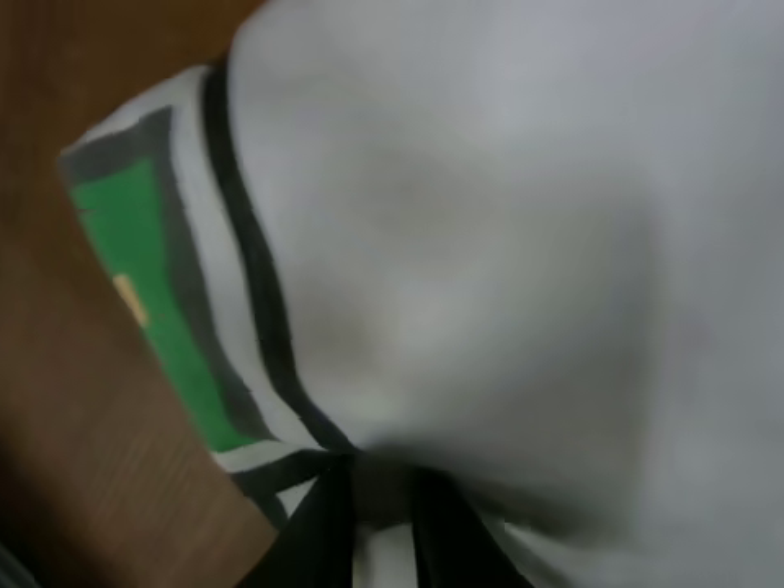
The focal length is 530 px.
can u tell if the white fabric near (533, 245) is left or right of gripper right
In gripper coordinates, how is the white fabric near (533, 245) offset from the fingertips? right: 2.4 cm; up: 4.0 cm; forward: 1.5 cm
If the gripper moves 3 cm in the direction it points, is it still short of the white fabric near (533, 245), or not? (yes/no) no
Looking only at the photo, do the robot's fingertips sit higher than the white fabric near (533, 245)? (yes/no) no
